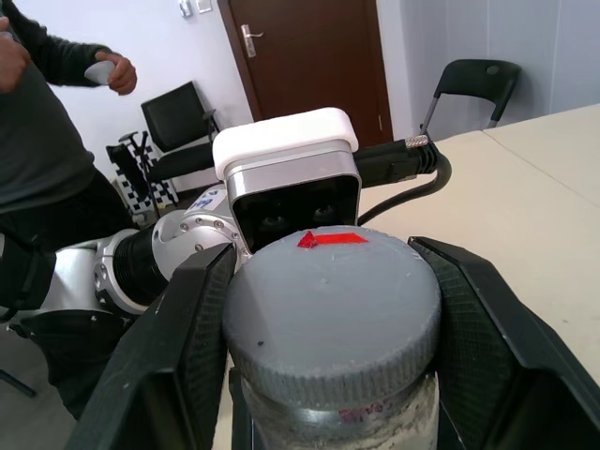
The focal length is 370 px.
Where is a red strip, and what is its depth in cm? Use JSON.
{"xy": [309, 241], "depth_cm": 9.4}
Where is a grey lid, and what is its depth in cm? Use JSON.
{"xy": [332, 325], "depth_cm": 7.1}
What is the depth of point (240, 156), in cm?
11.8
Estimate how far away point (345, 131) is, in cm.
11.9
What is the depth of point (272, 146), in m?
0.117
